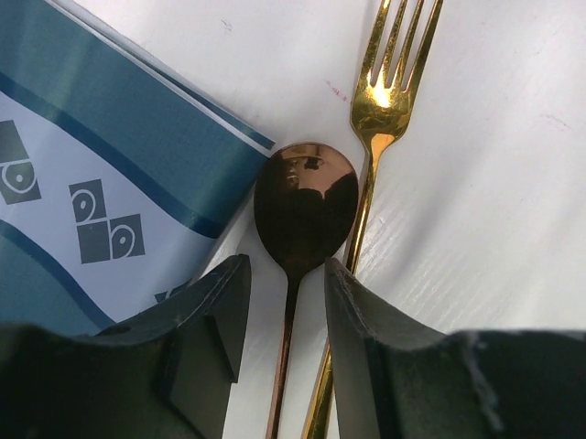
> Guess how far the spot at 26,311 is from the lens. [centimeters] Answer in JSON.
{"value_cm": 14.1}
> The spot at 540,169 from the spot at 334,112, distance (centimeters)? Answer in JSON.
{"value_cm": 8.9}
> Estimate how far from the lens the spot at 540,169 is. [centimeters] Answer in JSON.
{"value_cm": 14.6}
